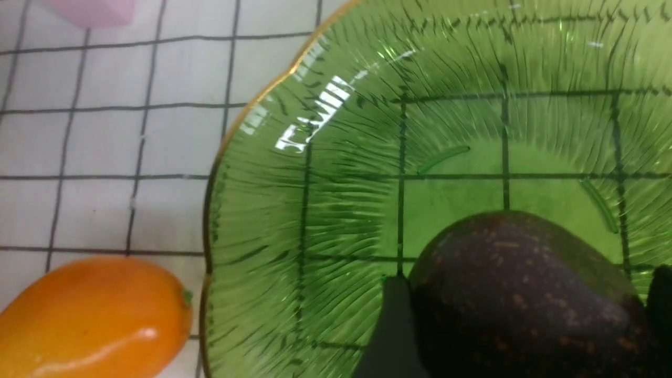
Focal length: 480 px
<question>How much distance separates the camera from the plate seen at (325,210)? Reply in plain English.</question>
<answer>The plate seen at (325,210) sits about 24cm away.</answer>
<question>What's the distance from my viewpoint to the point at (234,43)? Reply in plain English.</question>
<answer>Somewhere near 28cm.</answer>
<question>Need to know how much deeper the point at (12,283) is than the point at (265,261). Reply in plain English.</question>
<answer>The gap is 5cm.</answer>
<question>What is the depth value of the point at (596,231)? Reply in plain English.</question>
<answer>The point at (596,231) sits about 22cm away.</answer>
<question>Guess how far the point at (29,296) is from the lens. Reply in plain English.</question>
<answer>The point at (29,296) sits about 21cm away.</answer>
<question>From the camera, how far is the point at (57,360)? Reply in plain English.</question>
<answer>I'd estimate 20cm.</answer>
